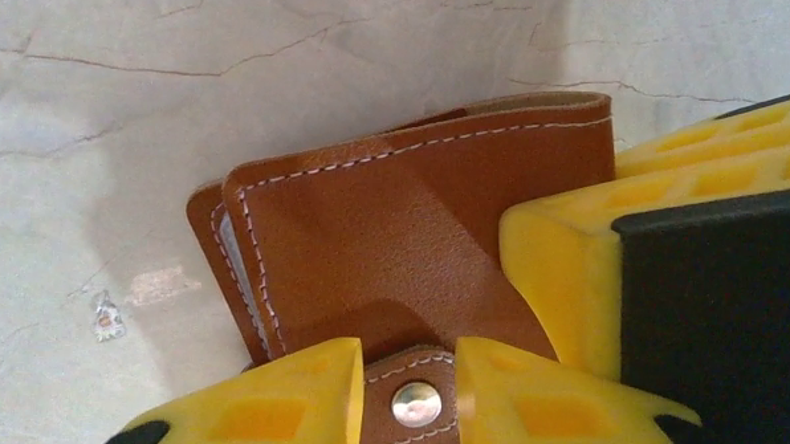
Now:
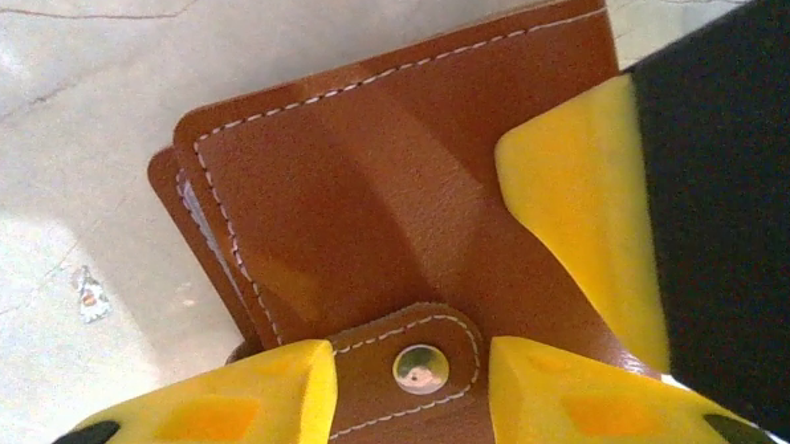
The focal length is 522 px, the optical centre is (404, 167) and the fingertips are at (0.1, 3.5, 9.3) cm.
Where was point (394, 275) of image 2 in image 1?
[401, 320]
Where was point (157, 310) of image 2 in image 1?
[168, 335]
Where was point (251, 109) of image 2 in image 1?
[294, 167]
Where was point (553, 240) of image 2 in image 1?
[537, 304]
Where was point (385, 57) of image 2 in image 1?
[415, 132]
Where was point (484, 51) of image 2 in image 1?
[502, 136]
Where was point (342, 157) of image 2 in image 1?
[368, 214]
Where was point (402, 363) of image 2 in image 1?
[400, 399]
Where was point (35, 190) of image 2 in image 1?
[69, 218]
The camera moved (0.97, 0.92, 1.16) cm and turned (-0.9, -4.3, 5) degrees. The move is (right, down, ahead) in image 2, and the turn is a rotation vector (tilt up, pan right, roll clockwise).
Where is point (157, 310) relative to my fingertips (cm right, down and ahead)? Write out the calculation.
Match in image 1: (168, 335)
Lens distortion: small
With the camera's turn undone = (168, 335) rotated by (0.9, 4.3, -5) degrees = (229, 339)
Shift in x = 229 - 157 = 72 px
Pixels from centre = 229 - 404 = -175 px
Depth = (focal length * move right - pixels from centre * move ahead) / shift = (522 * 0.97 - (-175) * 1.16) / 72 = (506.34 - (-203)) / 72 = 709.34 / 72 = 9.9 cm
Right of the camera = (x - centre x) * depth / focal length = (157 - 404) * 9.9 / 522 = -4.7 cm
Down from the camera = (y - centre y) * depth / focal length = (310 - 167) * 9.9 / 522 = 2.7 cm
From the fingertips = (right, down, depth) - fingertips = (-4.7, 2.7, 9.9) - (0.1, 3.5, 9.3) = (-4.8, -0.8, 0.6) cm
Between the fingers? maybe
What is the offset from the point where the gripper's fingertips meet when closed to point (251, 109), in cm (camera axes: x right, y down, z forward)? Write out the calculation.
Match in image 1: (294, 167)
Lens distortion: small
With the camera's turn undone = (294, 167) rotated by (0.9, 4.3, -5) degrees = (334, 167)
Shift in x = 334 - 251 = 83 px
Pixels from centre = 334 - 404 = -70 px
Depth = (focal length * move right - pixels from centre * move ahead) / shift = (522 * 0.97 - (-70) * 1.16) / 83 = (506.34 - (-81.2)) / 83 = 587.54 / 83 = 7.1 cm
Right of the camera = (x - centre x) * depth / focal length = (251 - 404) * 7.1 / 522 = -2.1 cm
Down from the camera = (y - centre y) * depth / focal length = (109 - 167) * 7.1 / 522 = -0.8 cm
From the fingertips = (right, down, depth) - fingertips = (-2.1, -0.8, 7.1) - (0.1, 3.5, 9.3) = (-2.2, -4.3, -2.2) cm
Between the fingers? no
